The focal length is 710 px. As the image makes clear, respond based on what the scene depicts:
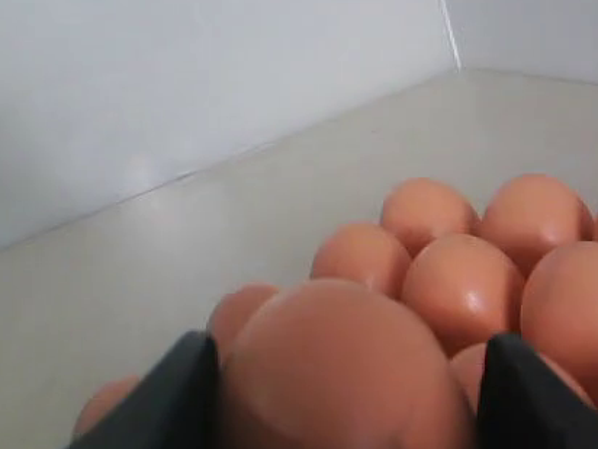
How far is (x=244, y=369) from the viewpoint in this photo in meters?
0.106

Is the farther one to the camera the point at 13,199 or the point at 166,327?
the point at 13,199

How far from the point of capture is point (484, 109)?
62.3 centimetres

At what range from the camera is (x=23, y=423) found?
37.8 cm

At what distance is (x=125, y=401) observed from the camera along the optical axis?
0.313 ft

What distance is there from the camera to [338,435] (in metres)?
0.094

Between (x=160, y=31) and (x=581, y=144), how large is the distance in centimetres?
41.6

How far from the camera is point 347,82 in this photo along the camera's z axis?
30.07 inches

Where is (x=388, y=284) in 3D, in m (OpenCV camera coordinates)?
(0.032, 0.021, 0.252)

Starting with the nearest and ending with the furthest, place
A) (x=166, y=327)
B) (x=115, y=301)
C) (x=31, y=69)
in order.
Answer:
(x=166, y=327) < (x=115, y=301) < (x=31, y=69)

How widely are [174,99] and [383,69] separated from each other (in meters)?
0.226

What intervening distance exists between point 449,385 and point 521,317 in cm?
10.5

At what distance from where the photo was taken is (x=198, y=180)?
0.727 m

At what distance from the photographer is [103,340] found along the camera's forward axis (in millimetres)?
439

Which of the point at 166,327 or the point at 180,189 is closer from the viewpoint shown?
the point at 166,327

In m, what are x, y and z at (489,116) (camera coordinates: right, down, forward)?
(0.162, -0.091, 0.596)

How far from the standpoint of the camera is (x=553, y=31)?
598 millimetres

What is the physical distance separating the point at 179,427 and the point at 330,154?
572 millimetres

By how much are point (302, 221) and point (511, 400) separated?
41.6 cm

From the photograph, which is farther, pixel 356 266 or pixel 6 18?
pixel 6 18

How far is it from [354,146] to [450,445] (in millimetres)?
567

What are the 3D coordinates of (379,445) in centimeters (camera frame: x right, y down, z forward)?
(1.0, 2.8, 9.3)

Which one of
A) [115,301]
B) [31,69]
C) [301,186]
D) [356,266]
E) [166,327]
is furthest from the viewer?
[31,69]
